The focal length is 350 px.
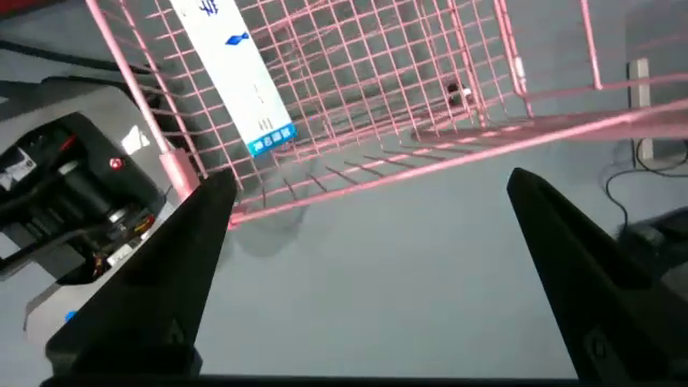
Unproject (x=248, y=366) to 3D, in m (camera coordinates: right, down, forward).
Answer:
(-0.292, 0.554, 1.181)

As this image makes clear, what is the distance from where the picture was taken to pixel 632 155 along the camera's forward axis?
3.498ft

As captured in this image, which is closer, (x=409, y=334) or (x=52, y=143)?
(x=52, y=143)

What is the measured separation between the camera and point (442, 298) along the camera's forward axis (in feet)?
3.77

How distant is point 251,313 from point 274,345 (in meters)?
0.14

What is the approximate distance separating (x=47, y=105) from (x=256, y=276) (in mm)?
670

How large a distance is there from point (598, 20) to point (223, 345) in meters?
1.51

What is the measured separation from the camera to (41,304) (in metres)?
0.81

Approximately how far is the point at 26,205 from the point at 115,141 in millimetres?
217

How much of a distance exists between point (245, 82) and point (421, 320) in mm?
1031

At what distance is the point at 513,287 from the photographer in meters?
1.15

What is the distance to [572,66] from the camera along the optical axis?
3.345 feet

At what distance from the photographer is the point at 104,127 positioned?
0.74 metres

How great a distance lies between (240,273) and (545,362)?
1101mm

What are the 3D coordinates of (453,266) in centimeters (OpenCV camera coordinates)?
(37.3, 21.1, 112.1)

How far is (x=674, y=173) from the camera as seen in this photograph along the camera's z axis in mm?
1070

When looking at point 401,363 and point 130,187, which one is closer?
point 130,187

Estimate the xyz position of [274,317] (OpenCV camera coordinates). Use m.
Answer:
(-0.200, 0.380, 1.140)

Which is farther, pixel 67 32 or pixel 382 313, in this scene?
pixel 382 313

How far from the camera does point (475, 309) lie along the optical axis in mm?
1163

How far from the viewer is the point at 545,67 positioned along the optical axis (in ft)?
3.34
